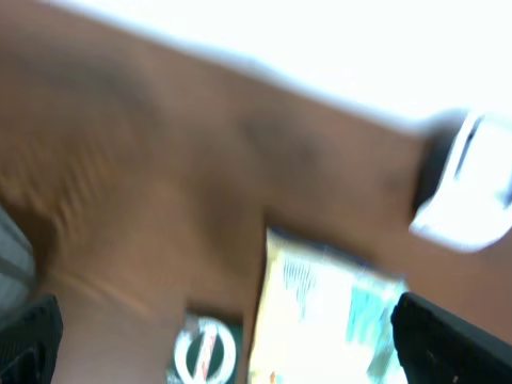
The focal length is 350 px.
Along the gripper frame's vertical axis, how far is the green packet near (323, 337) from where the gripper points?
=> Down: 22.8 centimetres.
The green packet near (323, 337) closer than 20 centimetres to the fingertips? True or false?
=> False.
